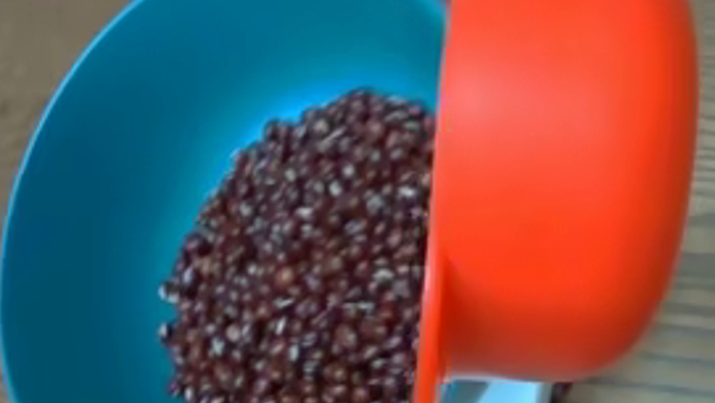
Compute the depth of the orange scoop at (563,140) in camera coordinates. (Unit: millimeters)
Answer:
approx. 98 millimeters
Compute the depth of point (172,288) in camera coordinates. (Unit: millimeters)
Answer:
approx. 306 millimeters
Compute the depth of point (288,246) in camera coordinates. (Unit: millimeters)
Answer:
approx. 273 millimeters
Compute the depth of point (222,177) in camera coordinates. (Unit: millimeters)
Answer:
approx. 315 millimeters
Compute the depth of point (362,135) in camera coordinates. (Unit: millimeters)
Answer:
approx. 283 millimeters
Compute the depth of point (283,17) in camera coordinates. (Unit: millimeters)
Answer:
approx. 276 millimeters
